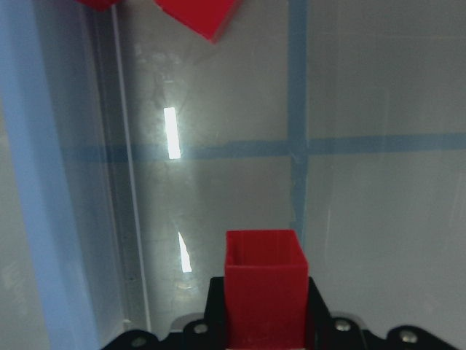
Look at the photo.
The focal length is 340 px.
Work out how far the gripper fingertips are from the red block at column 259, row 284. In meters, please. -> 0.051
